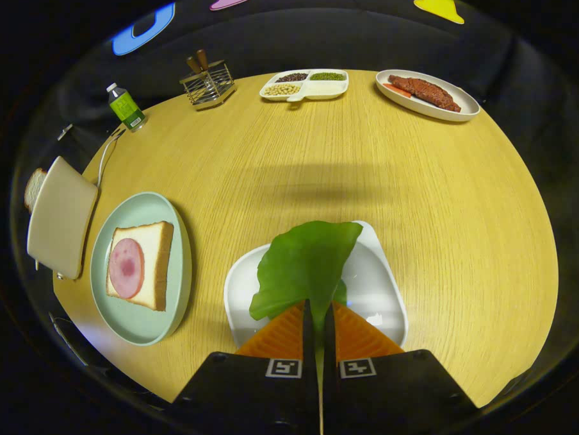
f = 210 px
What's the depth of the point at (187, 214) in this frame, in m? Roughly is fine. Close to 0.24m.
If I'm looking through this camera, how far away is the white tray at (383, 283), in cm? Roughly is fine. It's about 15cm away.
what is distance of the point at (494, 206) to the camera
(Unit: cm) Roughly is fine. 16cm, roughly.
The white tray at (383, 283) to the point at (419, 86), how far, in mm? That's roughly 383mm.
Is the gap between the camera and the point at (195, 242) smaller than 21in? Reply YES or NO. YES
